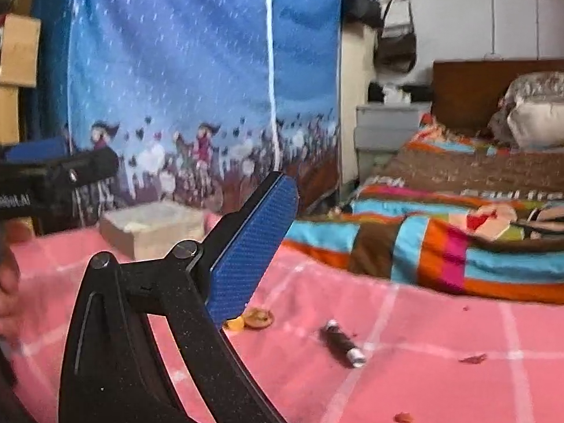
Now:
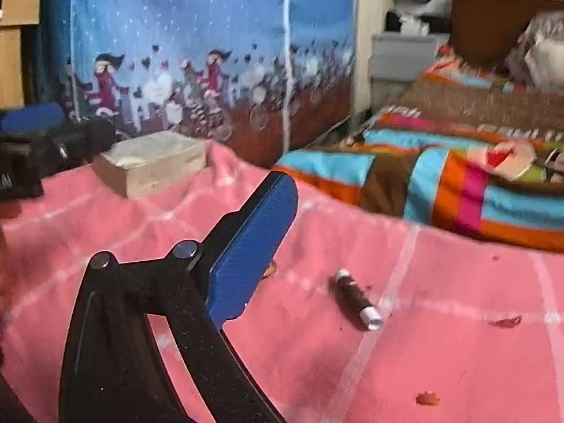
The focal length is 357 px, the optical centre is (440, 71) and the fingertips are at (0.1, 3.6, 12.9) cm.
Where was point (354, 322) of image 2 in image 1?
[341, 361]
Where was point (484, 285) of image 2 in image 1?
[455, 330]
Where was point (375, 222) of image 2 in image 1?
[359, 282]
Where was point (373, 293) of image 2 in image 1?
[358, 340]
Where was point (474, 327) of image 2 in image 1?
[445, 364]
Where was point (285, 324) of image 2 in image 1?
[282, 363]
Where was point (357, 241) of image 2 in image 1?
[344, 298]
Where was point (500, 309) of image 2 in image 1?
[468, 349]
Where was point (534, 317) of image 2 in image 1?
[499, 354]
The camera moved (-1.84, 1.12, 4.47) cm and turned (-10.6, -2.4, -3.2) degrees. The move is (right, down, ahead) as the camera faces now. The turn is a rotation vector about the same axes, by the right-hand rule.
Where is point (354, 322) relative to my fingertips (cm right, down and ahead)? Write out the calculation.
Same point in image 1: (341, 361)
Lens distortion: too large to triangulate
Depth: about 16.5 cm
Right of the camera: about -5.0 cm
Down from the camera: about 14.6 cm
Offset = (right, down, depth) - fingertips = (-5.0, 14.6, 16.5) - (0.1, 3.6, 12.9) = (-5.1, 11.0, 3.6) cm
Would the fingertips close on that exact spot? no
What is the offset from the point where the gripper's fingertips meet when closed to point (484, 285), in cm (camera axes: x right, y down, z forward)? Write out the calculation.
Same point in image 1: (455, 330)
Lens distortion: too large to triangulate
Depth: about 21.1 cm
Right of the camera: about 3.0 cm
Down from the camera: about 14.6 cm
Offset = (right, down, depth) - fingertips = (3.0, 14.6, 21.1) - (0.1, 3.6, 12.9) = (2.9, 11.0, 8.2) cm
Would the fingertips close on that exact spot? no
